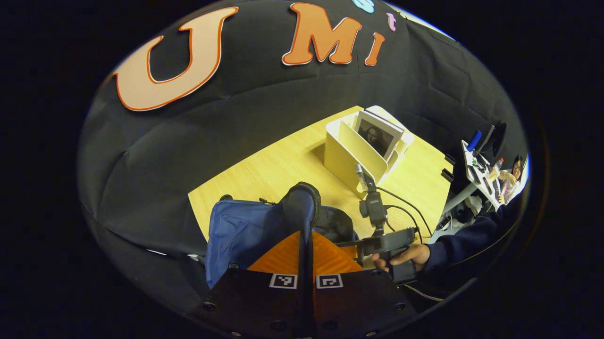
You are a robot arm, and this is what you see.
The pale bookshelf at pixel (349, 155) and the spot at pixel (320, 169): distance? 0.191 m
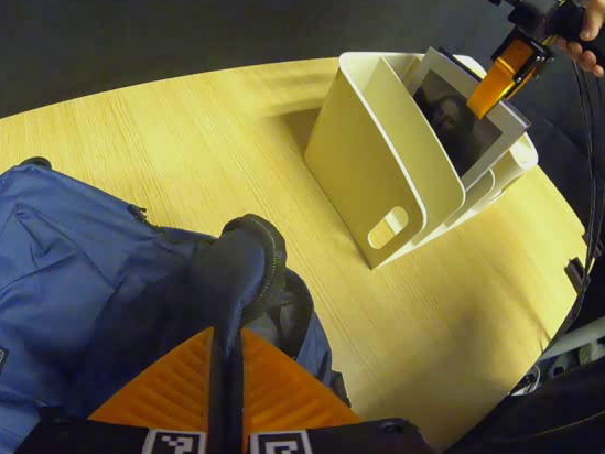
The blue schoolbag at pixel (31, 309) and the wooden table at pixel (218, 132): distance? 0.417 m
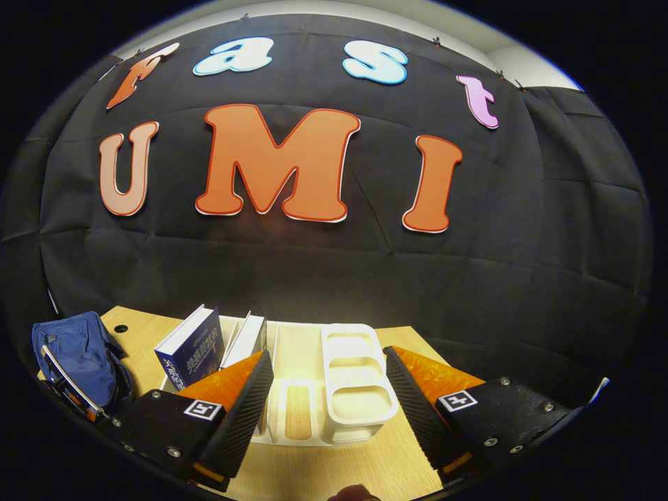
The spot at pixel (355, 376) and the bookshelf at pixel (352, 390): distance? 0.030 m
